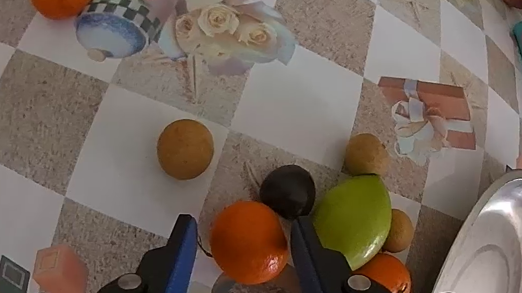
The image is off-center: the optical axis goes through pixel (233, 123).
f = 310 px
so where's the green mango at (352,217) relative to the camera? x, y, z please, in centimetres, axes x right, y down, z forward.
(5.0, 3.4, 13.1)
